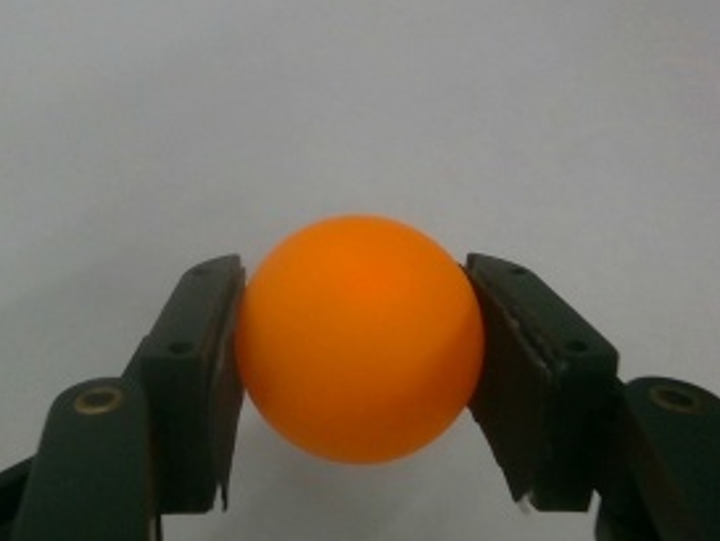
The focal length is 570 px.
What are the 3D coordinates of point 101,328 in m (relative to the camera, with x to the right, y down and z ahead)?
(-0.069, 0.015, 0.146)

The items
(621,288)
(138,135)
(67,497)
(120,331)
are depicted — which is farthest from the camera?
(621,288)

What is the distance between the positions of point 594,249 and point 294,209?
0.333 feet

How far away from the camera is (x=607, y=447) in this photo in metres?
0.072

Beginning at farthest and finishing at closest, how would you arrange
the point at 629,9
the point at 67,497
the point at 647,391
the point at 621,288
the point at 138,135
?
1. the point at 629,9
2. the point at 621,288
3. the point at 138,135
4. the point at 647,391
5. the point at 67,497

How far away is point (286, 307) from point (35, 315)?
0.339ft

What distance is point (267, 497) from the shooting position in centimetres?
13.9

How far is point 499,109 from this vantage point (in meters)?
0.218

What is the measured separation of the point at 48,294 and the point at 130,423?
0.103 m

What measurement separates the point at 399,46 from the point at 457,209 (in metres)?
0.073

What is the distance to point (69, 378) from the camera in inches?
5.45

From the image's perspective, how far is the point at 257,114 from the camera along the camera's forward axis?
7.44 inches

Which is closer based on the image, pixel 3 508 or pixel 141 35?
pixel 3 508

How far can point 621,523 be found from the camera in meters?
0.068

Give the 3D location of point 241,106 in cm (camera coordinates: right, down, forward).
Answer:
(-4.0, -5.5, 18.9)

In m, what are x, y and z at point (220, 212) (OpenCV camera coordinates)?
(-0.043, -0.018, 0.170)

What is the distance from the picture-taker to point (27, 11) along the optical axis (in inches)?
7.23

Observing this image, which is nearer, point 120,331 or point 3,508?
point 3,508

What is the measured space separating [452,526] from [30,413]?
4.30 inches

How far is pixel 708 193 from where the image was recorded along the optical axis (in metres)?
0.225

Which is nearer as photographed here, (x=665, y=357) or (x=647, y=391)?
(x=647, y=391)

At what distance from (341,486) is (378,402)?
82mm

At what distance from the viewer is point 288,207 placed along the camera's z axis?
177mm
